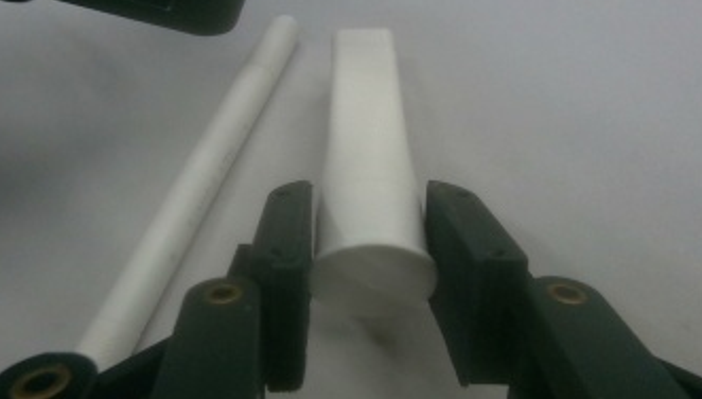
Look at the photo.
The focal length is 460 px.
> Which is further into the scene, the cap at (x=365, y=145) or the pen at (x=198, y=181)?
The pen
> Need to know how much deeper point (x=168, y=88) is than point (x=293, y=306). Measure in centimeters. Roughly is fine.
About 10 cm
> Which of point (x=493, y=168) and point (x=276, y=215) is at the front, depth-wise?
Point (x=276, y=215)
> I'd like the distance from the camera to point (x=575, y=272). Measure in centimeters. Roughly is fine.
About 12 cm
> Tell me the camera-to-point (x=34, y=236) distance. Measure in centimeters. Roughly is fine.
About 14 cm
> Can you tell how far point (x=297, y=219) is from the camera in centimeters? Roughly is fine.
About 8 cm
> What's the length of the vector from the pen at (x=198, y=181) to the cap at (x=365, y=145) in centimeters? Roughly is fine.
About 6 cm
